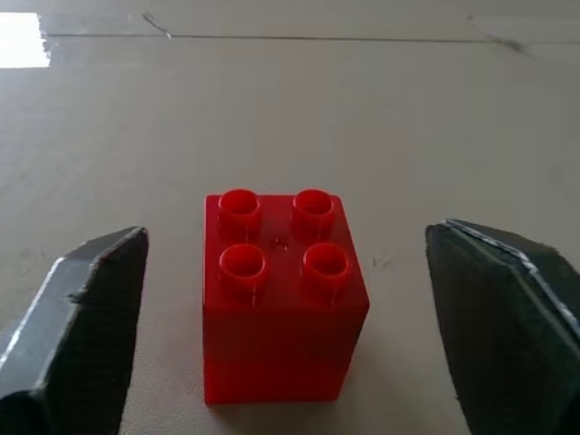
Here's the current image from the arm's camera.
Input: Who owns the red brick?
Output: I can't tell who owns the red brick from a photo.
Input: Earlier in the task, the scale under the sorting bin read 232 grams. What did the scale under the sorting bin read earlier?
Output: 232 grams
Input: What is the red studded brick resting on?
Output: The red studded brick is resting on a plain greyish surface.
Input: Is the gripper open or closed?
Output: The gripper is open.
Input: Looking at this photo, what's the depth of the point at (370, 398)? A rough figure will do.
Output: 12 centimetres
